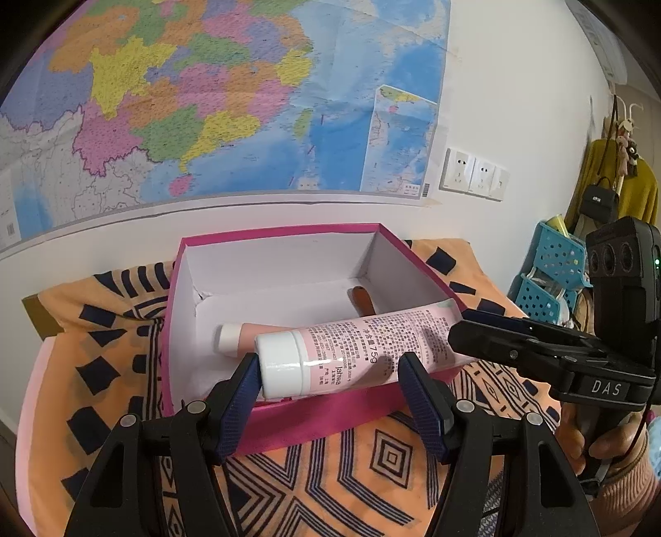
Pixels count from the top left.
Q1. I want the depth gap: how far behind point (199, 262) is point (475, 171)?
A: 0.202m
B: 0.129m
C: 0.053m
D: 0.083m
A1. B

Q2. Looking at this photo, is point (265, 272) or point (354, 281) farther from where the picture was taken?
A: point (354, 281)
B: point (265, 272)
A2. A

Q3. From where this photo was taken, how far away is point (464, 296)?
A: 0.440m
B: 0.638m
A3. A

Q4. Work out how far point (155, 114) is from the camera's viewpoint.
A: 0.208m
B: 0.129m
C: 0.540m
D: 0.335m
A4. A

